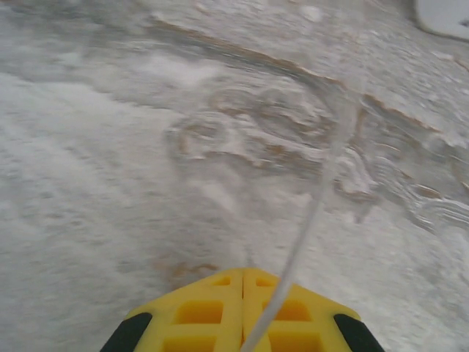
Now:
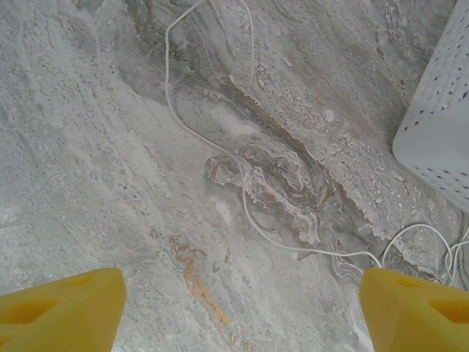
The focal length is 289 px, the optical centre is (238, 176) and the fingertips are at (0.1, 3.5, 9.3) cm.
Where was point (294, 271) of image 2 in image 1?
[360, 241]
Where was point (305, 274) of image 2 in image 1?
[378, 239]
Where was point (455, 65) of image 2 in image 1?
out of view
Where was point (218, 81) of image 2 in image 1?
[140, 25]
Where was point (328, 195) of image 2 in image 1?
[360, 116]
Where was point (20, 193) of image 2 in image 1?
out of view
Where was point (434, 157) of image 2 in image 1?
out of view
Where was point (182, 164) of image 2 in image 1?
[131, 152]
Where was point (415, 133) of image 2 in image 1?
out of view
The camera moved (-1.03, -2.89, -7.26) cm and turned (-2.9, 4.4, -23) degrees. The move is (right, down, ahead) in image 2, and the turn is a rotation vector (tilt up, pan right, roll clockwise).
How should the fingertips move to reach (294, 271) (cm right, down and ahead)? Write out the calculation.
Same point in image 1: (360, 241)
Lens distortion: small
Corrected for the turn = (360, 241) rotated by (2.9, -4.4, 23) degrees = (303, 261)
Disparity in y = 261 - 271 = -10 px
Pixels from centre = 261 - 176 = 85 px
Depth = (focal length * move down - pixels from centre * move ahead) / disparity = (289 * (-2.89) - 85 * (-7.26)) / (-10) = (-835.21 - (-617.1)) / (-10) = -218.11 / (-10) = 21.8 cm
Right of the camera = (x - centre x) * depth / focal length = (294 - 238) * 21.8 / 289 = 4.2 cm
Down from the camera = (y - centre y) * depth / focal length = (271 - 176) * 21.8 / 289 = 7.2 cm
Offset = (right, down, depth) - fingertips = (4.2, 7.2, 21.8) - (0.1, 3.5, 9.3) = (4.1, 3.7, 12.5) cm
Is that point where the fingertips would close? no
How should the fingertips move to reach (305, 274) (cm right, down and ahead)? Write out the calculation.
Same point in image 1: (378, 239)
Lens distortion: small
Corrected for the turn = (378, 239) rotated by (2.9, -4.4, 23) degrees = (319, 266)
Disparity in x = 319 - 305 = 14 px
Pixels from centre = 319 - 238 = 81 px
Depth = (focal length * move right - pixels from centre * move ahead) / disparity = (289 * (-1.03) - 81 * (-7.26)) / 14 = (-297.67 - (-588.06)) / 14 = 290.39 / 14 = 20.7 cm
Right of the camera = (x - centre x) * depth / focal length = (305 - 238) * 20.7 / 289 = 4.8 cm
Down from the camera = (y - centre y) * depth / focal length = (274 - 176) * 20.7 / 289 = 7.0 cm
Offset = (right, down, depth) - fingertips = (4.8, 7.0, 20.7) - (0.1, 3.5, 9.3) = (4.7, 3.5, 11.4) cm
Is that point where the fingertips would close? no
